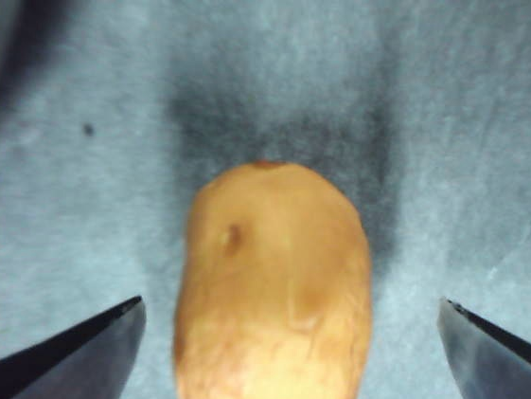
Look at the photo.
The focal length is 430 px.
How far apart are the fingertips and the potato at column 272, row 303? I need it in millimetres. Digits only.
35
